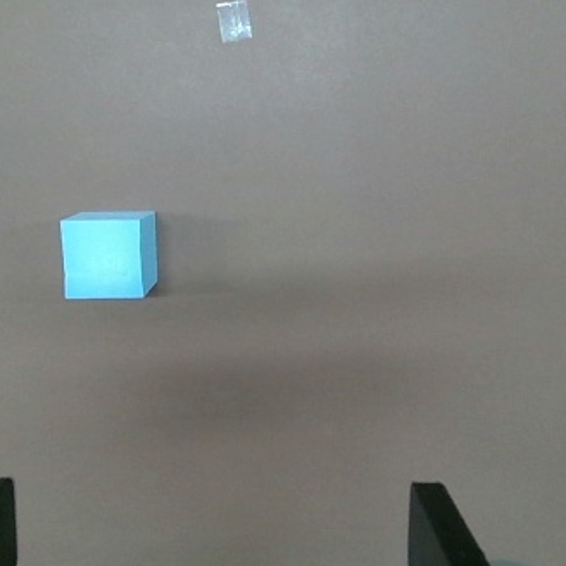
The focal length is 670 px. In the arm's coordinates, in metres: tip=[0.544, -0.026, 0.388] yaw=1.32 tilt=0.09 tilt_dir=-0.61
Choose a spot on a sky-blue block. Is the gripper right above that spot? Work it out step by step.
Sky-blue block: pixel (107, 244)
Spot straight below the gripper: (260, 233)
Offset right in the picture ≈ -0.112 m
Offset up in the picture ≈ 0.004 m
Picture right, in the arm's axes = (cos(yaw), sin(yaw)) = (cos(1.32), sin(1.32)) = (0.248, 0.969)
Picture up, in the arm's axes = (-sin(yaw), cos(yaw)) = (-0.969, 0.248)
Move = offset right × picture right + offset up × picture up = -0.112 × (0.248, 0.969) + 0.004 × (-0.969, 0.248) = (-0.032, -0.108) m
New position = tip + move = (0.544, -0.026) + (-0.032, -0.108) = (0.512, -0.134) m
Distance to move = √((-0.032)² + (-0.108)²) = 0.113 m
Lined up (within 0.02 m)? 0.113 ≥ 0.02, so no
